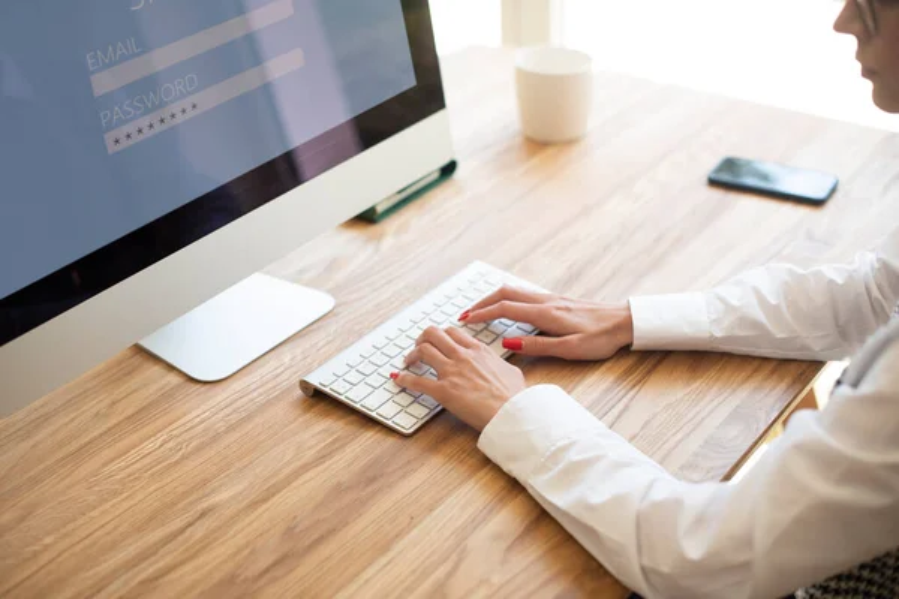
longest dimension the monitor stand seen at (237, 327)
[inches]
roughly 7.3 inches
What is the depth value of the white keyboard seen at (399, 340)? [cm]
roughly 125.6 centimeters
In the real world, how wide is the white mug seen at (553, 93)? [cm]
roughly 9.1 centimeters
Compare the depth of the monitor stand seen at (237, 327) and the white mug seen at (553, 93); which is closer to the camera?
the monitor stand
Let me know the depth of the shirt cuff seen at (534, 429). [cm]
roughly 112.0 centimeters
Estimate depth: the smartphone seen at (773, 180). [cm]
roughly 146.5 centimeters
